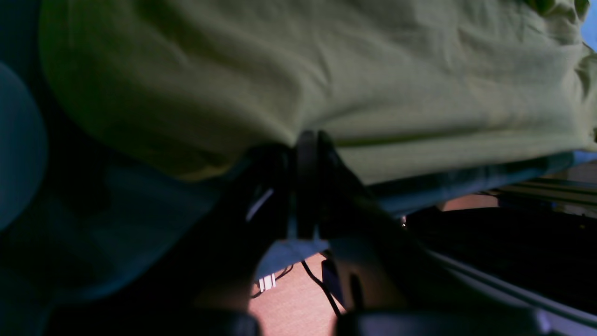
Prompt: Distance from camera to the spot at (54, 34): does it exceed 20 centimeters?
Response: no

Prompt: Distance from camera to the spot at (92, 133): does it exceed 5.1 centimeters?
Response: yes

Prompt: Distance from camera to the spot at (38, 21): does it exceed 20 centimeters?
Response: no

